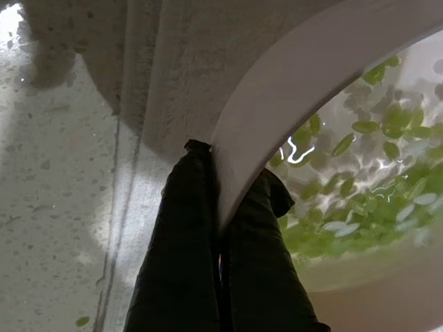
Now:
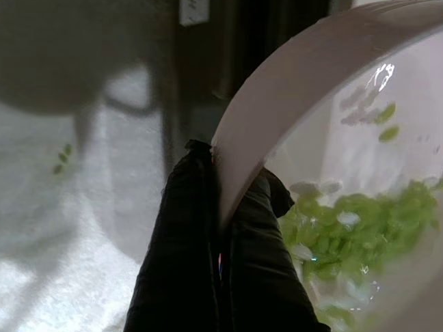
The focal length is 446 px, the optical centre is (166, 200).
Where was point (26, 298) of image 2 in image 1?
hidden
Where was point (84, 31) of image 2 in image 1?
out of view
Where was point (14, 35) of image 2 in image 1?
out of view
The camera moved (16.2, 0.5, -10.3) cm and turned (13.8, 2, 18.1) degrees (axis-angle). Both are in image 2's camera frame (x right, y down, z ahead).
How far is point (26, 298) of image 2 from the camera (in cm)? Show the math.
Match in image 1: hidden, so can't triangulate
Estimated depth ≈ 34.1 cm
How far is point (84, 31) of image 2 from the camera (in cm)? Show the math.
Match in image 1: out of view, so can't triangulate
Estimated depth ≈ 29.6 cm
